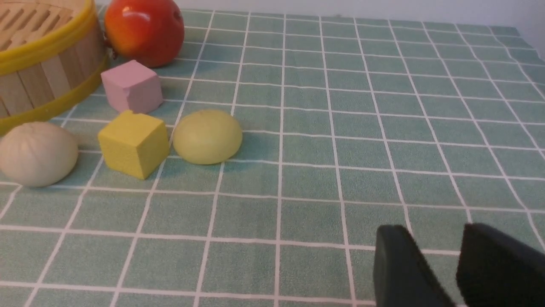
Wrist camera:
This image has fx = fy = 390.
Side to side, the width of the yellow cube @ x=133, y=137 is about 0.055 m.
From the off-white bun @ x=38, y=145 to the yellow cube @ x=133, y=137 it is 0.064 m.
Depth comparison of the steamer basket @ x=53, y=54 and the yellow cube @ x=133, y=137: the farther is the steamer basket.
